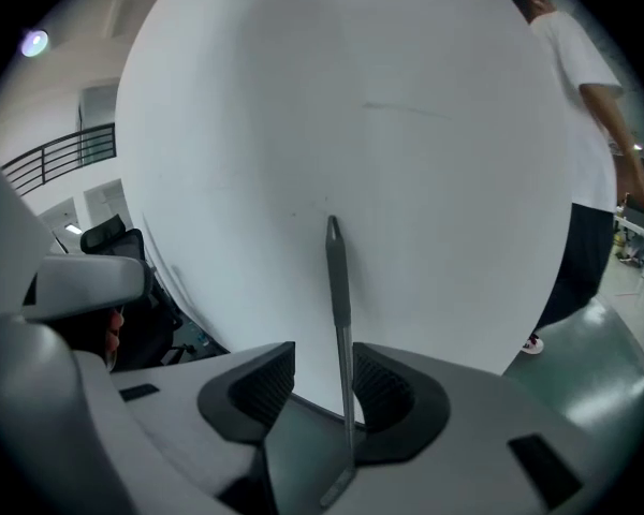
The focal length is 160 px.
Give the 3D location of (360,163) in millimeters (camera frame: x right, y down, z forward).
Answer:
(34, -84, 132)

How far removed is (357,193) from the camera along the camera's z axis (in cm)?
14.4

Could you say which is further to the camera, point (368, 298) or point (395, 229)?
point (368, 298)

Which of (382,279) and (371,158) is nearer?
(371,158)

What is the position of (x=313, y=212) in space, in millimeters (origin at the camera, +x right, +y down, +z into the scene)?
(-9, -49, 175)

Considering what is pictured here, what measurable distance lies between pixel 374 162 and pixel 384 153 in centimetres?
1.2

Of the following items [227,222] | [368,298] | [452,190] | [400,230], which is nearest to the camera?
[452,190]

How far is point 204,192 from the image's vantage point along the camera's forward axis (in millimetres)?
267

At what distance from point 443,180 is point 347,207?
0.088 metres

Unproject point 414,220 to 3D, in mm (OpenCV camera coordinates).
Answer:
(80, -33, 128)

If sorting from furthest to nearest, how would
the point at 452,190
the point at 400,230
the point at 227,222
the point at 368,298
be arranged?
1. the point at 227,222
2. the point at 368,298
3. the point at 400,230
4. the point at 452,190

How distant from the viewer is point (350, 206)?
152 millimetres

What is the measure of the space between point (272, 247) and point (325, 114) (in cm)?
17.6

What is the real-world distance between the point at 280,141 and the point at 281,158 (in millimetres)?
19

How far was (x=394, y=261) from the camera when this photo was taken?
15.2cm

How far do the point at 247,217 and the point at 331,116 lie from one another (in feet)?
0.578

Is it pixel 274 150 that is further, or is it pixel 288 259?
pixel 288 259

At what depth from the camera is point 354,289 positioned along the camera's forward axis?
18.8 centimetres

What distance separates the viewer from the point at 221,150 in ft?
0.662

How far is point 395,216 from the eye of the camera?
135mm

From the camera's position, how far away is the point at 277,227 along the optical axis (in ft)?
0.689

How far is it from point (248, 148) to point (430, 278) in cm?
26.0

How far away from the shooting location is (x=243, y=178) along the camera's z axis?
0.669 ft
